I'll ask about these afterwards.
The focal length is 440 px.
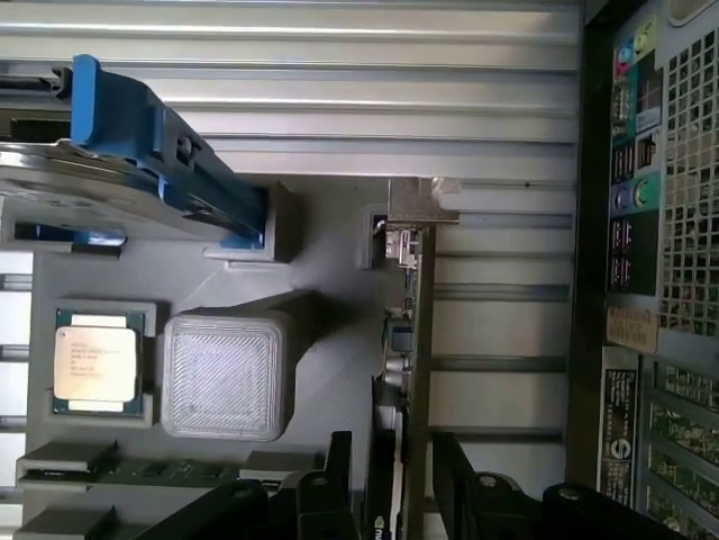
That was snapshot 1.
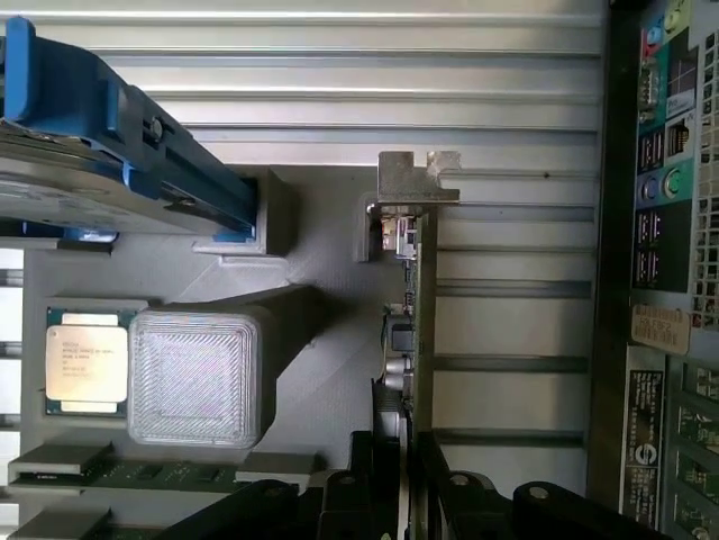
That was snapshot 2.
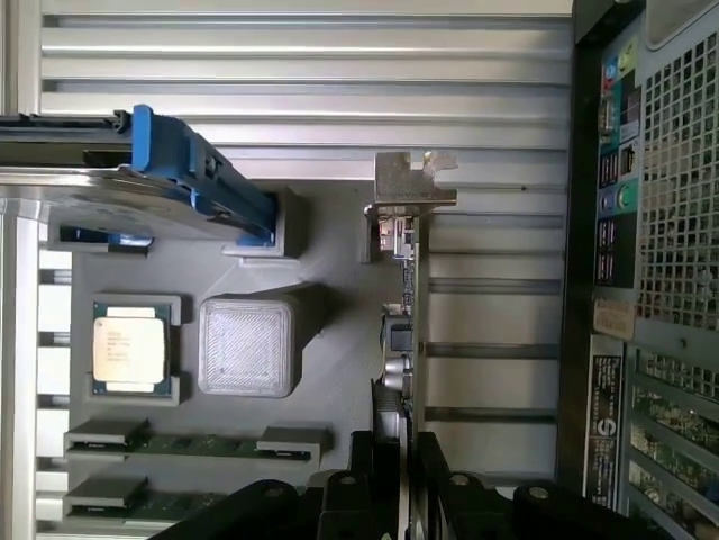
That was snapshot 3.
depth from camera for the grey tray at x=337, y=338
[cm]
roughly 25.9 centimetres

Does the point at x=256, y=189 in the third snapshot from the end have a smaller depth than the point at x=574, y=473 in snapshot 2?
yes

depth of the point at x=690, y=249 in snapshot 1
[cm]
roughly 16.7 centimetres

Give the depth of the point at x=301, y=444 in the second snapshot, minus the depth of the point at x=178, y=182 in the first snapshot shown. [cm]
11.8 centimetres

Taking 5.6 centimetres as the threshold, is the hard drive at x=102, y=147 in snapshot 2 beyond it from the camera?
yes

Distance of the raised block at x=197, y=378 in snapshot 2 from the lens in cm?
roughly 8.4 centimetres

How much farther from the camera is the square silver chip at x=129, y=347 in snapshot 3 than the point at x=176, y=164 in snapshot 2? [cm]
13.8 centimetres

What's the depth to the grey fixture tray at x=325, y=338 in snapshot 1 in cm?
roughly 23.6 centimetres

